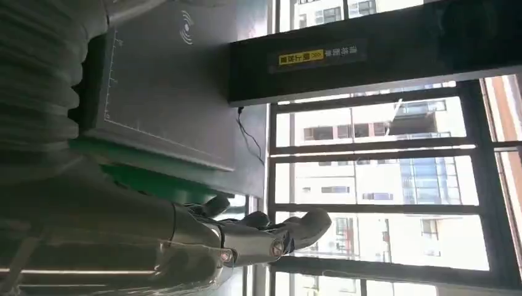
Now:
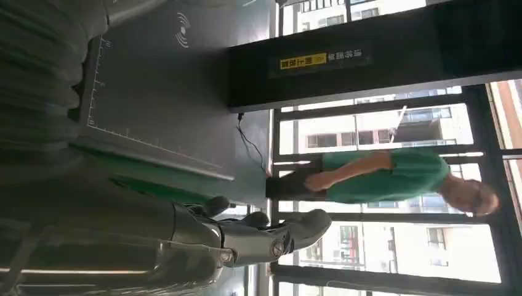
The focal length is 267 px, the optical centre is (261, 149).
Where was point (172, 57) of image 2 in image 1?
[177, 54]
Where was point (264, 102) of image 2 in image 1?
[263, 97]
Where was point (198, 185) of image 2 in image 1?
[201, 176]
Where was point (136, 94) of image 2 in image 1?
[145, 90]
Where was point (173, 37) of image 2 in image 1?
[178, 34]
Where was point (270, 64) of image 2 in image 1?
[269, 60]
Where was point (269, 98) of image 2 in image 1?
[268, 93]
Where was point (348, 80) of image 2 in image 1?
[344, 76]
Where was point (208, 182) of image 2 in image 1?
[210, 173]
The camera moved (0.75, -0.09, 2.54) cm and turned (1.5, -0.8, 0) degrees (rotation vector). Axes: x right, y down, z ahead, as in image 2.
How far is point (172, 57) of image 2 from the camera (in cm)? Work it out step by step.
In image 1: (177, 54)
Lens distortion: small
Without the rotation = (177, 54) rotated by (-1.5, 0.8, 0) degrees = (182, 62)
Disparity in x = 182 - 172 = 10 px
Pixels from centre = 182 - 261 = -79 px
Depth = (focal length * move right - pixels from centre * move ahead) / disparity = (267 * 0.75 - (-79) * 2.54) / 10 = (200.25 - (-200.66)) / 10 = 400.91 / 10 = 40.1 cm
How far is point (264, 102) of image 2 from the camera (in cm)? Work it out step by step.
In image 1: (263, 97)
Lens distortion: small
Without the rotation = (263, 97) rotated by (-1.5, 0.8, 0) degrees = (267, 104)
Disparity in x = 267 - 264 = 3 px, too small to triangulate
Depth by eye: about 55.0 cm
